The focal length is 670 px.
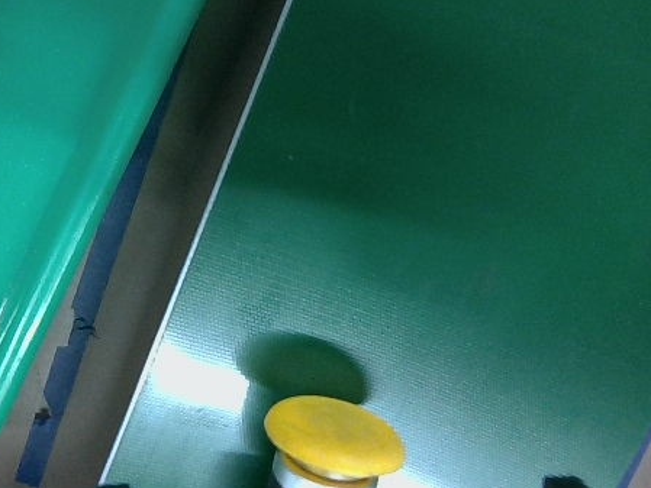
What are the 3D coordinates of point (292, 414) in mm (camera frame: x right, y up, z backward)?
(-9, -49, -189)

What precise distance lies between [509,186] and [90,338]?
0.164 m

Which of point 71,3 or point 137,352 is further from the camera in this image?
point 137,352

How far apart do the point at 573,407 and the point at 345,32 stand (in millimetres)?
133

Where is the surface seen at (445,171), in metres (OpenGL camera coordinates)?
(0.034, 0.021, -0.193)

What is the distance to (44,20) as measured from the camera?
23.0 centimetres

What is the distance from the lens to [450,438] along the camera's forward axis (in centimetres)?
20.9

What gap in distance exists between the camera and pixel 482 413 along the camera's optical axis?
8.21 inches

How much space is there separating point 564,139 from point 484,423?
0.089m

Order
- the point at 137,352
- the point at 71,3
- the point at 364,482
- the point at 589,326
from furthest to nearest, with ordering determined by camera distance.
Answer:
the point at 137,352
the point at 71,3
the point at 589,326
the point at 364,482

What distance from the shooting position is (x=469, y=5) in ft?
0.609

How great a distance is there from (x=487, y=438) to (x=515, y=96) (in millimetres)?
104

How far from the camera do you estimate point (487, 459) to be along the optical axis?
212mm

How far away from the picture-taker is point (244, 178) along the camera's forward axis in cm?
18.5

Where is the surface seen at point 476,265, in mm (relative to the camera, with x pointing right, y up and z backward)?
(44, -6, -199)

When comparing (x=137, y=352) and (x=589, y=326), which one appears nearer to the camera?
(x=589, y=326)

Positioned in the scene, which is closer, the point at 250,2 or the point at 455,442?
the point at 455,442

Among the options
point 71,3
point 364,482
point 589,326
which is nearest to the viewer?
point 364,482

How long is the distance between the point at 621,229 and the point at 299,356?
10.2cm

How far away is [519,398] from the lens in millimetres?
209

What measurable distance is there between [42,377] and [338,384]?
0.126 metres

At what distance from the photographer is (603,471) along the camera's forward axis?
0.712 feet

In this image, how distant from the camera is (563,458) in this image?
0.215 metres
